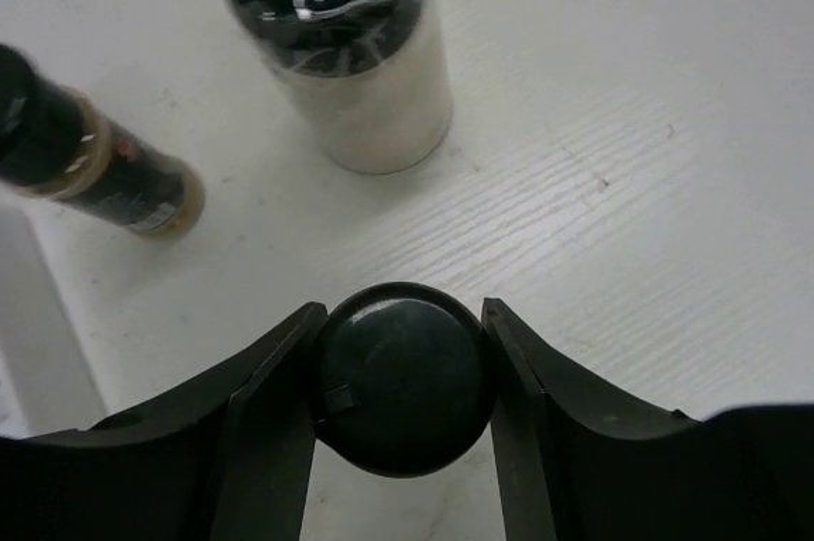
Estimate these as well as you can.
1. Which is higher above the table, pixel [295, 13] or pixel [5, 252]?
pixel [295, 13]
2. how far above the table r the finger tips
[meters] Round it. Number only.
0.09
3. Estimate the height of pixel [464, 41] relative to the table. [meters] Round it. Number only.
0.00
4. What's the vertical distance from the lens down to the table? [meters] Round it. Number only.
0.24
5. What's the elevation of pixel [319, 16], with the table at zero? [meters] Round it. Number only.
0.11
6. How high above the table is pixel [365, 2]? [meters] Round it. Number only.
0.11
